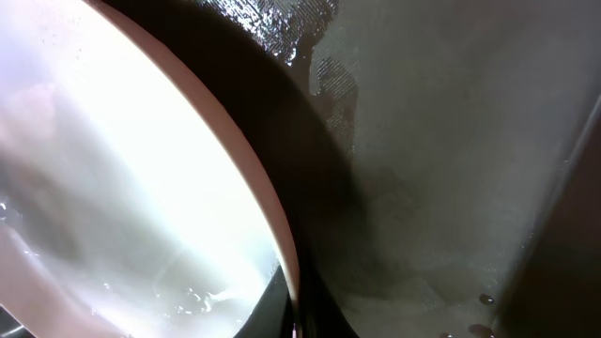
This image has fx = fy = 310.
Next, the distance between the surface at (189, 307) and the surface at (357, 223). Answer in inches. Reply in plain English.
The distance is about 3.4 inches.
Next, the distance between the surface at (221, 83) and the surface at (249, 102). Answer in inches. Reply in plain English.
The distance is about 0.4 inches.
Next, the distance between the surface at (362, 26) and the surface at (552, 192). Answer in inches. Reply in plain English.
The distance is about 2.1 inches.
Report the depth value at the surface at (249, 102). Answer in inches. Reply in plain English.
3.2 inches or so.
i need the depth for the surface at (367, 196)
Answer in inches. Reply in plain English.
That's 3.1 inches.
